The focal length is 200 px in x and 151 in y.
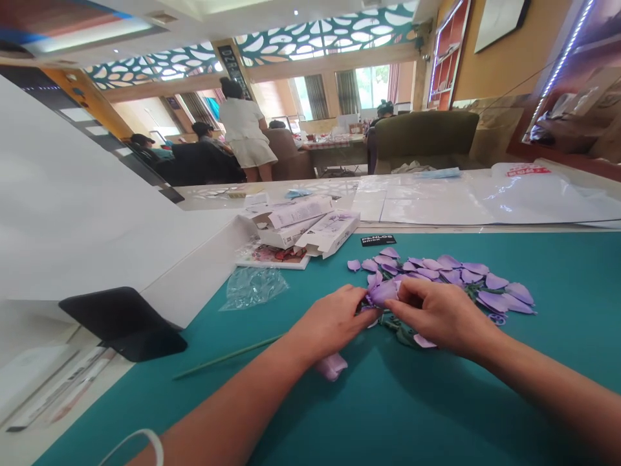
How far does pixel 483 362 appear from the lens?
0.494 feet

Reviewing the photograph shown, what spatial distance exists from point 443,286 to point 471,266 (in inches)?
10.55

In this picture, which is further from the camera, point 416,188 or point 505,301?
point 416,188

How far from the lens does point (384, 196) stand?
2.544ft

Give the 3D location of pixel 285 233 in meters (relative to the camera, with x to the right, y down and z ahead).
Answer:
(-0.058, 0.002, 0.523)

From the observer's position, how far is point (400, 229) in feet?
1.80

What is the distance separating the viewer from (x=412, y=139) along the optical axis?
1402 mm

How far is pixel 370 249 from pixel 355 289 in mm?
240

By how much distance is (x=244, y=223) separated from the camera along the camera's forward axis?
57.9 centimetres

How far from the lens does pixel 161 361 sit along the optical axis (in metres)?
0.37

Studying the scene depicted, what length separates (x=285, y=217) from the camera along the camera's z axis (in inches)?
20.84

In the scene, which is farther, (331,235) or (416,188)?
(416,188)

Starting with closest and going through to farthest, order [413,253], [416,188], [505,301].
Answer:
1. [505,301]
2. [413,253]
3. [416,188]

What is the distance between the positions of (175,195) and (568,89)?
1.73 meters

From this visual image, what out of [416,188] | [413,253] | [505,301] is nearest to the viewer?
[505,301]

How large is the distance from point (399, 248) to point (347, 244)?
138mm

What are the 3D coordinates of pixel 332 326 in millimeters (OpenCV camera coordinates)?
(25, 136, 222)

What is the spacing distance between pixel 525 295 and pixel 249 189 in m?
1.18

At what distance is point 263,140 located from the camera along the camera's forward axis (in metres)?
2.37

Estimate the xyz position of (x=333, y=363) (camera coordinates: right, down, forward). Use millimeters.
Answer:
(28, 203, 235)

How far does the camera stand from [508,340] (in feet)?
0.48

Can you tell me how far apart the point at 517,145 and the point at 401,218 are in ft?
3.90
